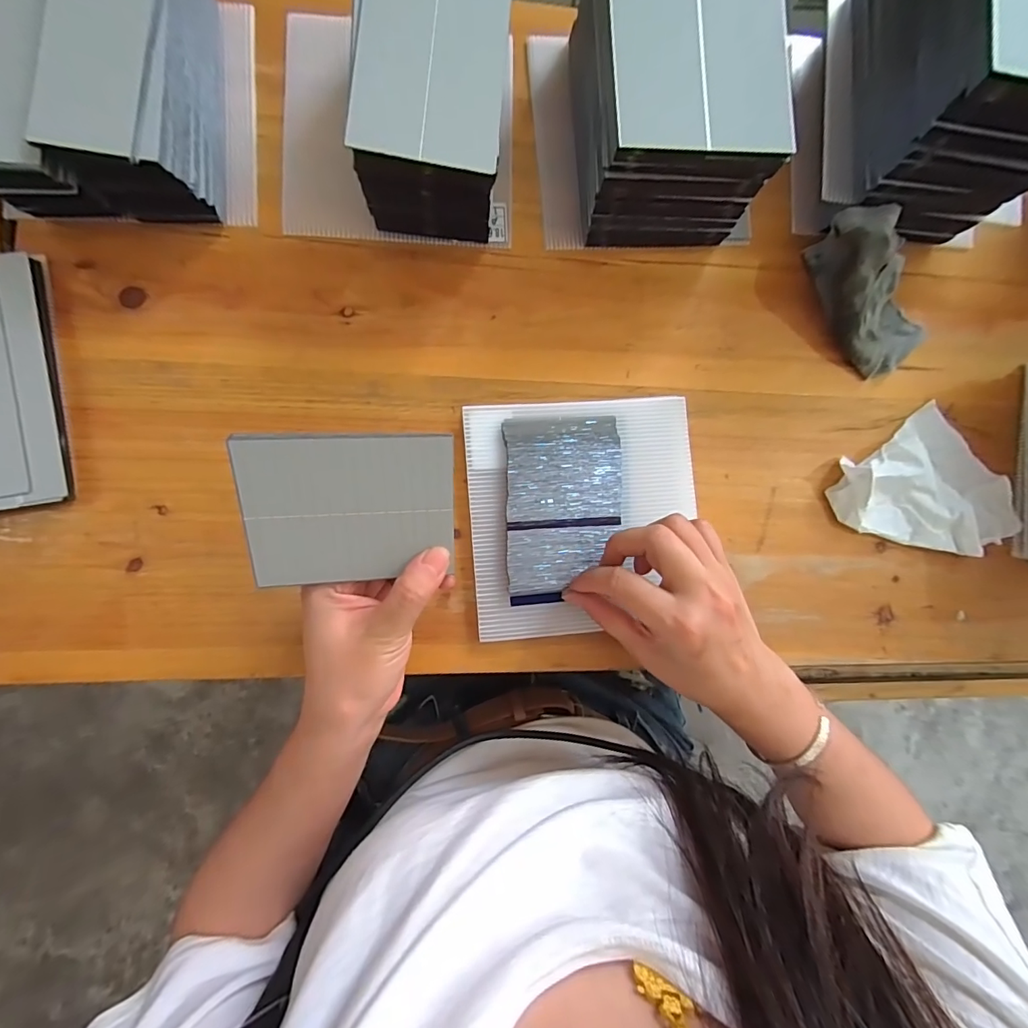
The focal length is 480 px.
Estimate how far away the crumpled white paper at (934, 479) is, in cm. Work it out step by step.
Edge pixels: (837, 520), (964, 438)
Real size ≈ 11.5 cm
Size in the image = √((964 − 837)² + (520 − 438)²) = 151 px
Distance from the camera = focal length × real size / size in the image = 480 × 11.5 / 151 = 36.6 cm
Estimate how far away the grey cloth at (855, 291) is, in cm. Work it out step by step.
Edge pixels: (846, 207), (877, 377)
Real size ≈ 12.6 cm
Size in the image = √((877 − 846)² + (377 − 207)²) = 173 px
Distance from the camera = focal length × real size / size in the image = 480 × 12.6 / 173 = 35.0 cm
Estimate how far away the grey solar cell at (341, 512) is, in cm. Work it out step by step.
Edge pixels: (239, 507), (453, 507)
Real size ≈ 10.9 cm
Size in the image = 453 − 239 = 214 px
Distance from the camera = focal length × real size / size in the image = 480 × 10.9 / 214 = 24.4 cm
